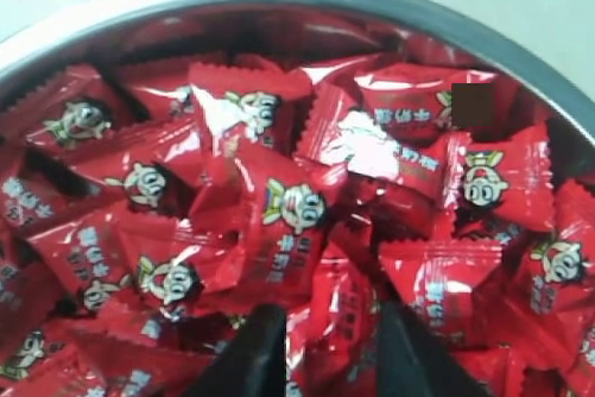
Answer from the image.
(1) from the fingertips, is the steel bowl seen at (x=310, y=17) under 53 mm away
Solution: No
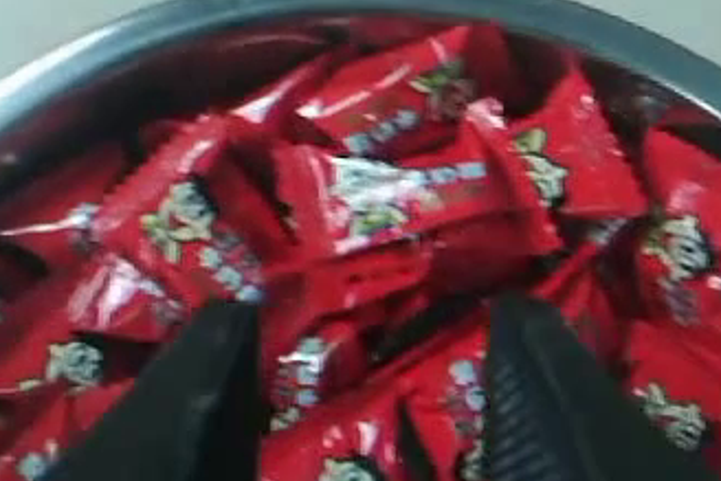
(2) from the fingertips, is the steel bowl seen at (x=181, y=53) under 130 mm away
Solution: Yes
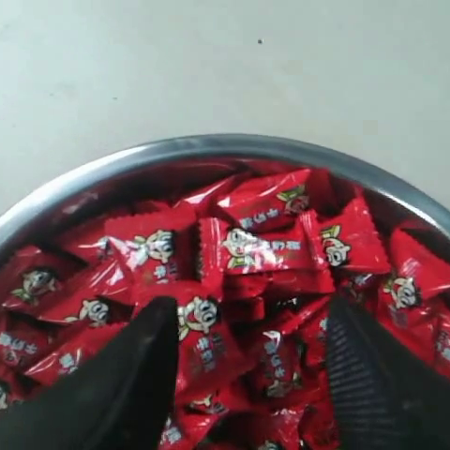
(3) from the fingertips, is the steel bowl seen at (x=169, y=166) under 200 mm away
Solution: Yes
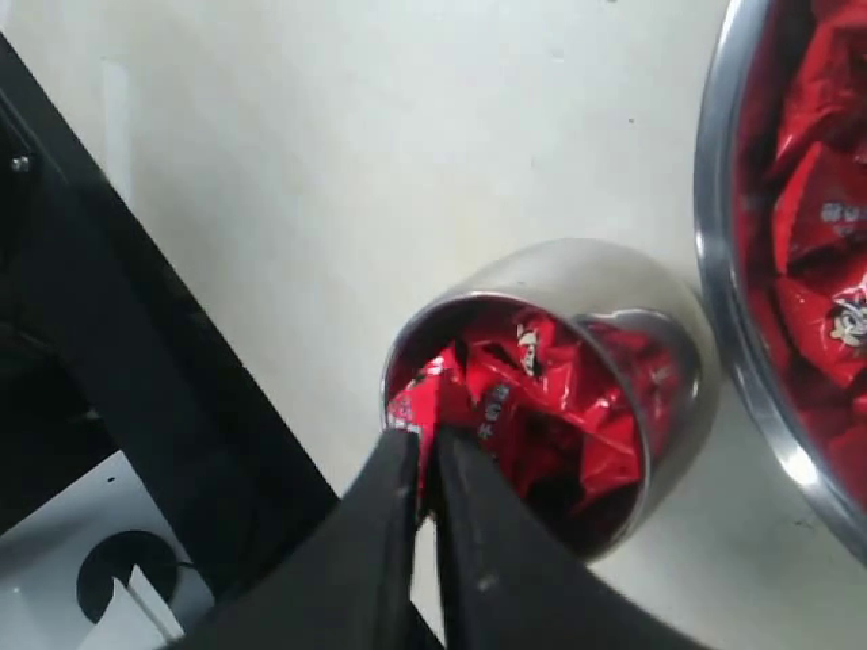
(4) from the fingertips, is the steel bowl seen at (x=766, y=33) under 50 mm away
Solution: No
